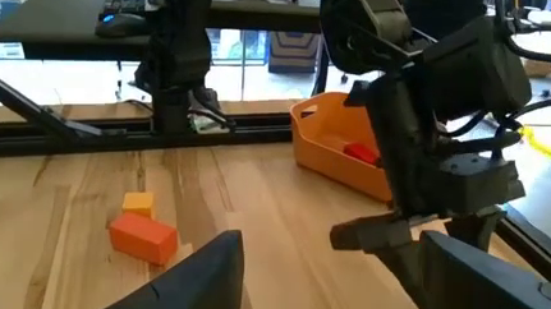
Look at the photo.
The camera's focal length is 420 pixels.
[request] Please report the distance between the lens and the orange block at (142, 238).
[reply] 39.8 centimeters.
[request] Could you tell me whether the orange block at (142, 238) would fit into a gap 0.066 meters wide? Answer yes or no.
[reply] Yes.
